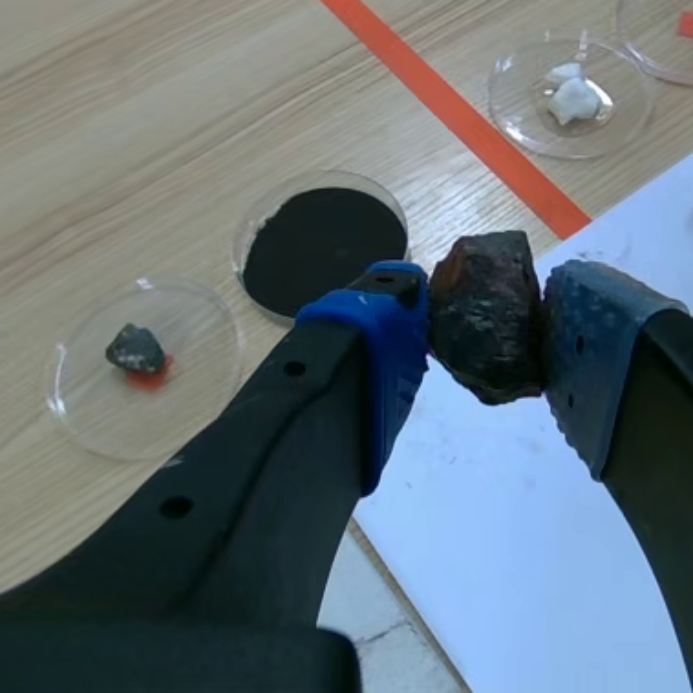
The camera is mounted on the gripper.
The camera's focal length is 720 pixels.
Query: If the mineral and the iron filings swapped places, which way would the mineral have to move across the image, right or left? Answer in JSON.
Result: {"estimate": "left"}
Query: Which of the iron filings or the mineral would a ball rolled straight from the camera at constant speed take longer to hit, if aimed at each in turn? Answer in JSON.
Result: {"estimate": "the iron filings"}
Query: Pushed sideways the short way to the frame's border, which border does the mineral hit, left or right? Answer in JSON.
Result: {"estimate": "right"}
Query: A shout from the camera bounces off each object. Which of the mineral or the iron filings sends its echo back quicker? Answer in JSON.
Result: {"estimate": "the mineral"}
